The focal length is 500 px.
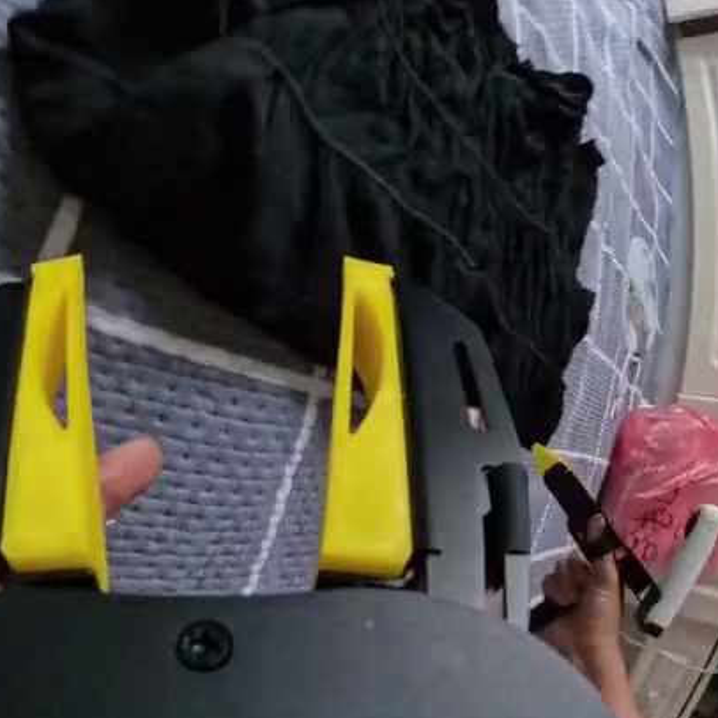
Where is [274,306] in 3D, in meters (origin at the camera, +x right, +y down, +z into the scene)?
(-0.041, -0.025, 0.242)

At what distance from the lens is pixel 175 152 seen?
16.9 cm

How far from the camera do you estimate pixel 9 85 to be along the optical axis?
0.461ft

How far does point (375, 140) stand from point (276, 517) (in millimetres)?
231

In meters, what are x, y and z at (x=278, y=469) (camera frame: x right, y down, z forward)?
(-0.045, 0.065, 0.291)

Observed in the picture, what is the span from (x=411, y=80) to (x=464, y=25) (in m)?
0.10

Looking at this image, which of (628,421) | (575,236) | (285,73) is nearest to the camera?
(285,73)

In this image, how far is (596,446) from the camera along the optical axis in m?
0.84

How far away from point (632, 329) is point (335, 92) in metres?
0.86

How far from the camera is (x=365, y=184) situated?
0.26 m

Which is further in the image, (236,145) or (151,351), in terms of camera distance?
(151,351)

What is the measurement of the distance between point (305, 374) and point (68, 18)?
0.22m

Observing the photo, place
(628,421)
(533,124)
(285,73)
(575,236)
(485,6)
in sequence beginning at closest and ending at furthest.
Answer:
(285,73)
(485,6)
(533,124)
(575,236)
(628,421)

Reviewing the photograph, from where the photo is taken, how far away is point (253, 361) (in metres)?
0.26

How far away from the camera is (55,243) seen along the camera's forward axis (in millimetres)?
170

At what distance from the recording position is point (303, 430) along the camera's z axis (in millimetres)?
299

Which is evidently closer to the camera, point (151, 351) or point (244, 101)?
point (244, 101)

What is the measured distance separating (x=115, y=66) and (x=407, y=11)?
0.22 meters

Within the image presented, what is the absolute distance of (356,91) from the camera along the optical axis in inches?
10.13

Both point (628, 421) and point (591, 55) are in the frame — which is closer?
point (591, 55)

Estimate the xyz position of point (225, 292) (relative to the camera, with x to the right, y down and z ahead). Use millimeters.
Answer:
(-62, -31, 227)

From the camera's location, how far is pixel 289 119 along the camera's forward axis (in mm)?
215

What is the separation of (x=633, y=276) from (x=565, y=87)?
55.7 cm
